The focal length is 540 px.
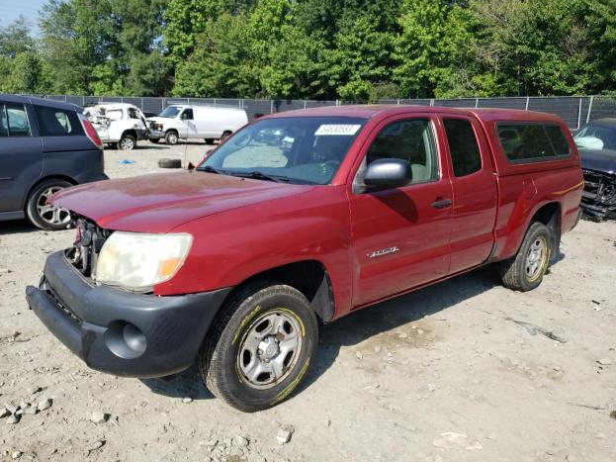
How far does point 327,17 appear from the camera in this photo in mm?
41389

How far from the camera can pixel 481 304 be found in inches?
210

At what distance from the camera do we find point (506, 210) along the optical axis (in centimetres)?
493

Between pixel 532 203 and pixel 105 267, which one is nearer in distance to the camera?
pixel 105 267

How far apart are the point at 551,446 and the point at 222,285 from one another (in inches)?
81.4

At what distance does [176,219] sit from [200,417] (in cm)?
122

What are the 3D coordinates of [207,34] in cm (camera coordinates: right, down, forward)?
(-1005, -1960, 5415)

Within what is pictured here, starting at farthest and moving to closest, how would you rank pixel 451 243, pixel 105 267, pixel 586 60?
pixel 586 60, pixel 451 243, pixel 105 267

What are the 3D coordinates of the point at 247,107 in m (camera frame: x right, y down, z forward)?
(-4.38, -8.97, 39.45)

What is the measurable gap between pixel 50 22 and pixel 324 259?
72454 mm

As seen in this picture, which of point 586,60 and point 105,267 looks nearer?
point 105,267

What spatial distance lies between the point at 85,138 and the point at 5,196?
136cm

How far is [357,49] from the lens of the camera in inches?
1538

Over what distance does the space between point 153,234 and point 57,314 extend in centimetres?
92

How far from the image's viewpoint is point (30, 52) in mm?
74122

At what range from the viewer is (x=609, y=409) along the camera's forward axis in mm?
3499

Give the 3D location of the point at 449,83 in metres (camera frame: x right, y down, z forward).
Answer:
(8.93, -9.30, 34.31)

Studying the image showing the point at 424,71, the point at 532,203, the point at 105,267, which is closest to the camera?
the point at 105,267

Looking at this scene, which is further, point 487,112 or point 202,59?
point 202,59

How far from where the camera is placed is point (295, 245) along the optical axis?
319cm

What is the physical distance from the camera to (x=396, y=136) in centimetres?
405

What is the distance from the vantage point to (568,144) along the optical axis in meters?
5.91

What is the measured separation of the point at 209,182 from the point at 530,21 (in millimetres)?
29720
